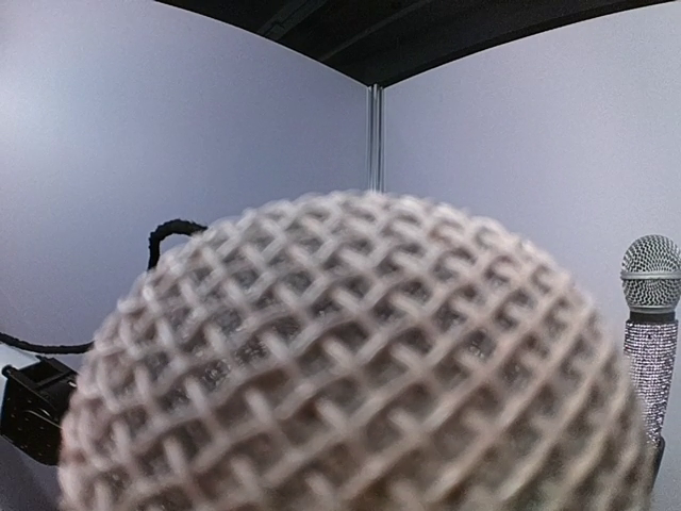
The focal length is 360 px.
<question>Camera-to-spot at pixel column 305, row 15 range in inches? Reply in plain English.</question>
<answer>The depth of the spot at pixel column 305, row 15 is 92.3 inches.</answer>
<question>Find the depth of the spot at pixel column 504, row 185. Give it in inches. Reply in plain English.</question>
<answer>From the lens, the spot at pixel column 504, row 185 is about 24.5 inches away.</answer>
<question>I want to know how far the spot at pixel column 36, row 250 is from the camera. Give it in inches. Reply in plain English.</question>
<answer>In camera coordinates, the spot at pixel column 36, row 250 has a depth of 15.8 inches.</answer>
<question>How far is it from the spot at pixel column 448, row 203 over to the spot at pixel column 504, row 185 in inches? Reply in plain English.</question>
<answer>The real-world distance between the spot at pixel column 448, row 203 and the spot at pixel column 504, row 185 is approximately 5.1 inches.</answer>
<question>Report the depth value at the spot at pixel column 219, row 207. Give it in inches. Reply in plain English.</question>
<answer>The estimated depth of the spot at pixel column 219, row 207 from the camera is 24.0 inches.</answer>
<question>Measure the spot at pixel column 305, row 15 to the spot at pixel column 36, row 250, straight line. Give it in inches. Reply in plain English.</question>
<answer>distance from the spot at pixel column 305, row 15 to the spot at pixel column 36, row 250 is roughly 104.7 inches</answer>
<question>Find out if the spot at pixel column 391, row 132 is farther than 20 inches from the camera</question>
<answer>Yes</answer>
